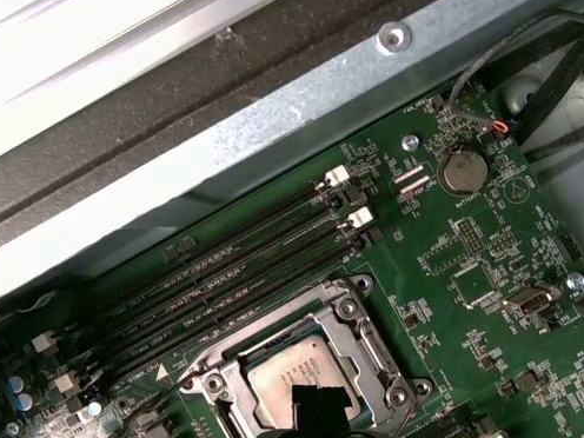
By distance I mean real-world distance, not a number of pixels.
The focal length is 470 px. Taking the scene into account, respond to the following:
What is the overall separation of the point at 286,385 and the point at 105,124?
0.169 m

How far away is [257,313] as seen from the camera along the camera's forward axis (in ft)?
0.712

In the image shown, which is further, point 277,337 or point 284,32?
point 277,337

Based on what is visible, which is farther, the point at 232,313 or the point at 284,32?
the point at 232,313

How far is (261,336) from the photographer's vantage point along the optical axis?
217 millimetres

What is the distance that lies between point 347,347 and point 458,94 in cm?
12.8

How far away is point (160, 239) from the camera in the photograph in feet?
0.701

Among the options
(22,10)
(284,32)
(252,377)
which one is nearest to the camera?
(284,32)

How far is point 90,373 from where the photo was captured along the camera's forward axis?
21.1 cm

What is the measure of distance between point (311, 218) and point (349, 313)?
46mm

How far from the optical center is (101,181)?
7.0cm

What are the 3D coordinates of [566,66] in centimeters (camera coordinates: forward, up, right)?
(22.5, 7.4, 13.4)

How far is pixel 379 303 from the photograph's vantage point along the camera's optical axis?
219 millimetres

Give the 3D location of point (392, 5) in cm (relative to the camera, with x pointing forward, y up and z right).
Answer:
(6.9, 3.2, 1.5)

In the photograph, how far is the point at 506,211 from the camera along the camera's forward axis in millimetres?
219

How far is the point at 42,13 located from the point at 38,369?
177mm

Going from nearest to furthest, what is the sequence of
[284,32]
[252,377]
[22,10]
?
[284,32] → [252,377] → [22,10]

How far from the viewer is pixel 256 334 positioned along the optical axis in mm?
217

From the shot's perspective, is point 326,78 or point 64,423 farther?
point 64,423

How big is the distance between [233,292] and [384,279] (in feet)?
0.231

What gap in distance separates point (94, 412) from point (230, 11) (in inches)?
7.98

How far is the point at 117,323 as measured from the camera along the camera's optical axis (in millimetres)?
217

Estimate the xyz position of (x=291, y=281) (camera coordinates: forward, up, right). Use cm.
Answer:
(21.7, -2.9, 0.0)
